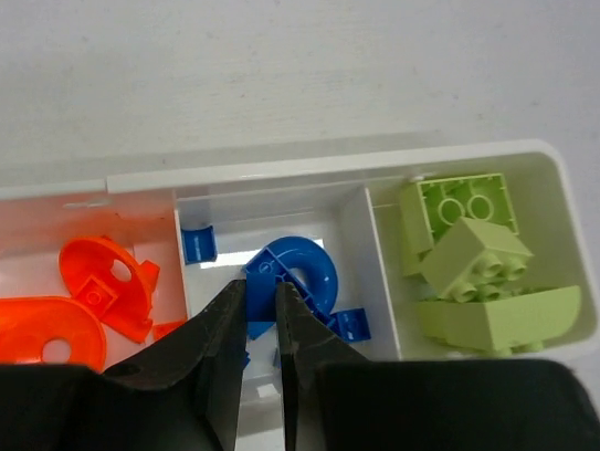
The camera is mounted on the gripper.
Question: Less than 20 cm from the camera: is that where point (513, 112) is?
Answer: No

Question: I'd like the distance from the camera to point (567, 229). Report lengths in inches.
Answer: 7.8

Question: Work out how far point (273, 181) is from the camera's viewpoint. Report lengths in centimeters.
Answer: 17.4

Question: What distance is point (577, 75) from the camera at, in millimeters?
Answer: 302

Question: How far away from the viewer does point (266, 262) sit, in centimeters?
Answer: 19.8

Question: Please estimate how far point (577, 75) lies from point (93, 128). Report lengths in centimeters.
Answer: 31.0

